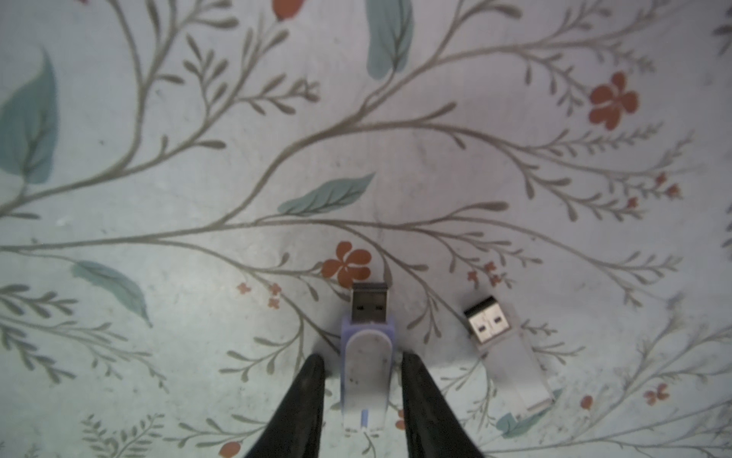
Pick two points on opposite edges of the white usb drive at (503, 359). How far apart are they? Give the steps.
Real span ≈ 1.7 cm
Endpoints: (486, 367), (531, 347)
Span in pixels = √((531 − 486)² + (367 − 347)²) = 49 px
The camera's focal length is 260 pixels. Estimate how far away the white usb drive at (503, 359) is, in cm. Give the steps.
Depth = focal length × real span ÷ span in pixels = 260 × 1.7 ÷ 49 = 9.0 cm
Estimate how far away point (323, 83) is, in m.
0.068
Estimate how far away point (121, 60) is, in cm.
6.3
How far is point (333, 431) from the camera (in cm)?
10.9
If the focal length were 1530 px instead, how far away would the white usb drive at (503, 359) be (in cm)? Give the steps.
Depth = focal length × real span ÷ span in pixels = 1530 × 1.7 ÷ 49 = 53.1 cm
